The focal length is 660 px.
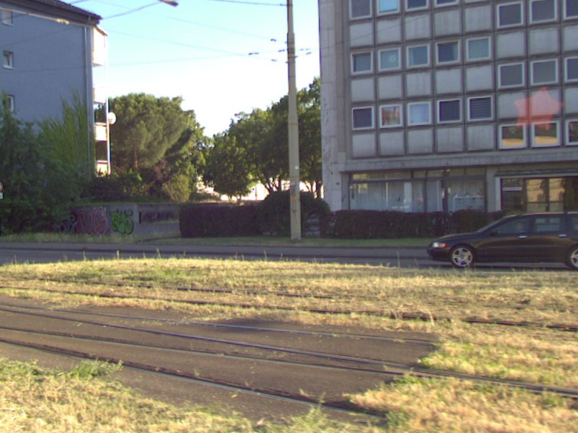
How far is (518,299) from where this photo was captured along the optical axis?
10.5m

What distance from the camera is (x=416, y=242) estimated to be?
82.4 feet

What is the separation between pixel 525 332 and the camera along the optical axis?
778 cm

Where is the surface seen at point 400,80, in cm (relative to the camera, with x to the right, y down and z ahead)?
(570, -698, 3601)

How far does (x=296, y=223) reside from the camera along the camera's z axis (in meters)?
26.7

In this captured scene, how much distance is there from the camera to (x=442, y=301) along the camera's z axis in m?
10.2

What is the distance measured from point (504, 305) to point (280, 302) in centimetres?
319

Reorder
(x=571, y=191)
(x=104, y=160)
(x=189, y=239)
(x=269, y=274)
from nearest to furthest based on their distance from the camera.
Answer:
(x=269, y=274) < (x=189, y=239) < (x=571, y=191) < (x=104, y=160)

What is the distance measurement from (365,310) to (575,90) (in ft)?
92.9

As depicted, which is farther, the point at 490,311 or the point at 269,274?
the point at 269,274

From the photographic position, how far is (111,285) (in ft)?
42.4

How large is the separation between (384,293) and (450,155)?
83.6ft

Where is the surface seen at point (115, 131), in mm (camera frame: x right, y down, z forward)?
(-13625, -6479, 50214)

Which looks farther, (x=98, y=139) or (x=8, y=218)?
(x=98, y=139)

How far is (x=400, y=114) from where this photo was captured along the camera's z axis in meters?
36.1

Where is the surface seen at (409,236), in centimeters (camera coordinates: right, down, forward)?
(490, 82, 2864)

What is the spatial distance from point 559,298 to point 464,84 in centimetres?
2613

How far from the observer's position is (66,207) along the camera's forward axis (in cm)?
3752

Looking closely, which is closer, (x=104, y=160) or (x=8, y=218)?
(x=8, y=218)

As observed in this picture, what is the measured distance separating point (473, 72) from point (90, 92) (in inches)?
1043

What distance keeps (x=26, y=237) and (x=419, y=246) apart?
20091mm

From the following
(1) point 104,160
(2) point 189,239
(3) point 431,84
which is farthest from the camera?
(1) point 104,160

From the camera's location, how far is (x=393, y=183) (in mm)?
37446
